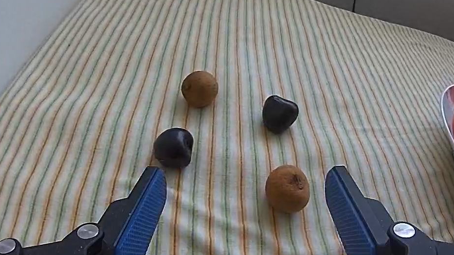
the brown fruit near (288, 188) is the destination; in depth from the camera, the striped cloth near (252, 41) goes closer
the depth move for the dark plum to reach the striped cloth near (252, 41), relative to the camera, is farther
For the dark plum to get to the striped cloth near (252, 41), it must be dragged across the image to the right.
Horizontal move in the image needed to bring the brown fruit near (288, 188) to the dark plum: left.
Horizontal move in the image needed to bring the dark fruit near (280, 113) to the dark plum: left.
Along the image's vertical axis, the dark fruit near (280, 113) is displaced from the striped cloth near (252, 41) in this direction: down.
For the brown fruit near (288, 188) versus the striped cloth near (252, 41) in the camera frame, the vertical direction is down.
